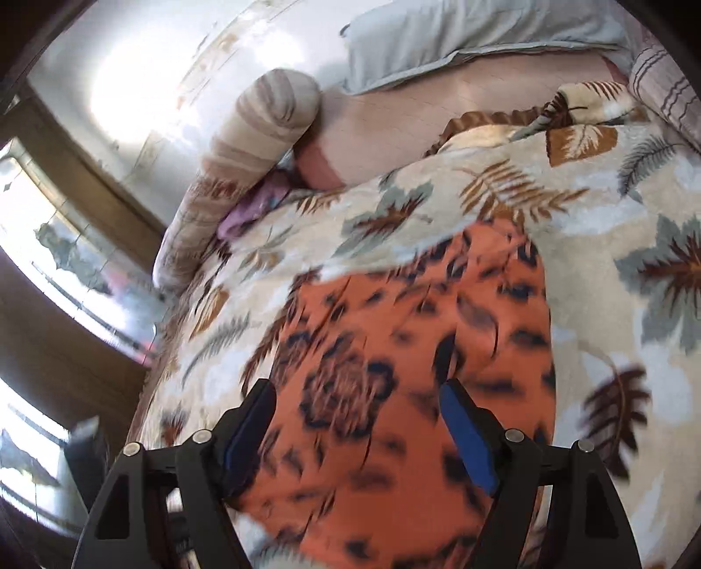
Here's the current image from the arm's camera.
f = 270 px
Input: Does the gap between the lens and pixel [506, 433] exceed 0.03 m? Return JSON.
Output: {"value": true}
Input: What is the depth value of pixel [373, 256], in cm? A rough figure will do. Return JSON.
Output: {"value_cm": 30}
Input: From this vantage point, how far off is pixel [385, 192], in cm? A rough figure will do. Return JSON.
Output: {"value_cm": 36}
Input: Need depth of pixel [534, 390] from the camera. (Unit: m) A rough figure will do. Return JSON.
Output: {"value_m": 0.10}
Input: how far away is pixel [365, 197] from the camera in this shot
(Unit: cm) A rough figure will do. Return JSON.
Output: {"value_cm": 38}
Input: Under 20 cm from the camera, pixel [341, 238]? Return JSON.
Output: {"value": false}
